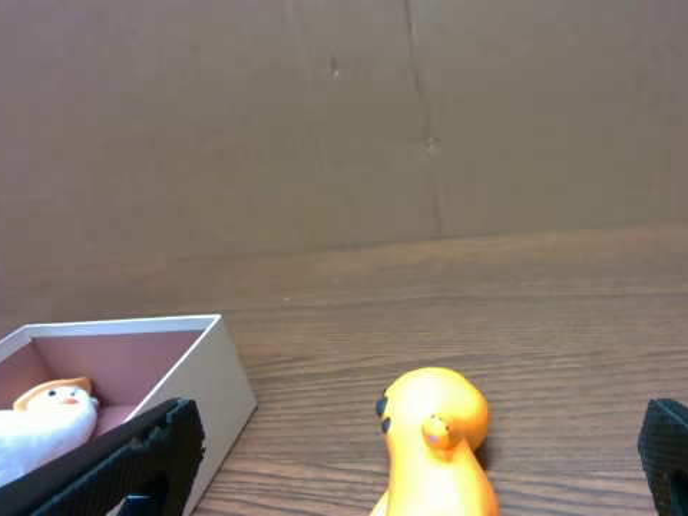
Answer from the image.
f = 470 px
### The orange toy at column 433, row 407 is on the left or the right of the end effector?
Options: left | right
right

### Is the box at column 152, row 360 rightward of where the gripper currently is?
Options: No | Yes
No

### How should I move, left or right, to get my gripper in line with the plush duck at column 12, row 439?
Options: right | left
left

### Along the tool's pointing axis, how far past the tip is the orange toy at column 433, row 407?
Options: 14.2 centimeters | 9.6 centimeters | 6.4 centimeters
14.2 centimeters

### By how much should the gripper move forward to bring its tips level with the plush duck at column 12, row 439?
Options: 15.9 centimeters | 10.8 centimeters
15.9 centimeters

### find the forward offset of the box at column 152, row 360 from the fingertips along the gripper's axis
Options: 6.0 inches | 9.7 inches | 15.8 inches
9.7 inches

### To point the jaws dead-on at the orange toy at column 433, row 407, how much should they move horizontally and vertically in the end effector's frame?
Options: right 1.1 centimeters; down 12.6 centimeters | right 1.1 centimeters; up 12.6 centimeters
right 1.1 centimeters; down 12.6 centimeters

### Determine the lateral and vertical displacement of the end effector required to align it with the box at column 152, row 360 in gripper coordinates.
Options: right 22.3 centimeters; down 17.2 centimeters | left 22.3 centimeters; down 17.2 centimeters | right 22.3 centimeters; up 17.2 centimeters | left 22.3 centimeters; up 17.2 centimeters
left 22.3 centimeters; down 17.2 centimeters

